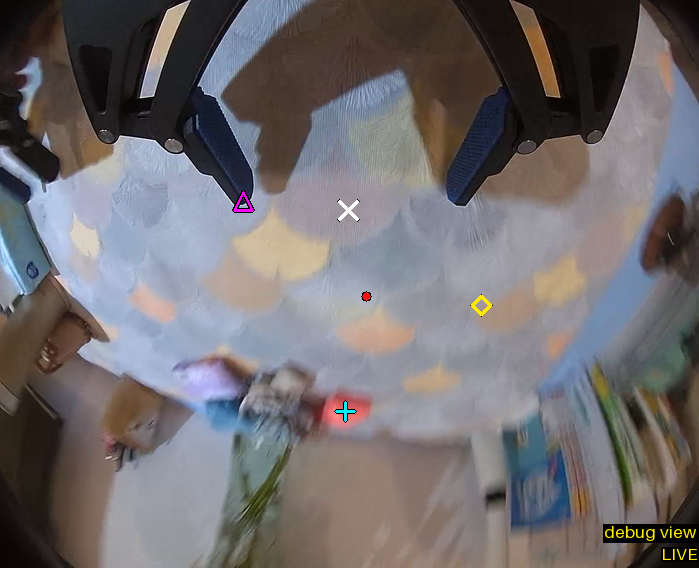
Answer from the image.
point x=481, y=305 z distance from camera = 0.162 m
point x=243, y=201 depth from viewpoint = 0.104 m
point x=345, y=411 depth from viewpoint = 0.235 m
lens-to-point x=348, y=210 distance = 0.128 m
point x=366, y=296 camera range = 0.162 m
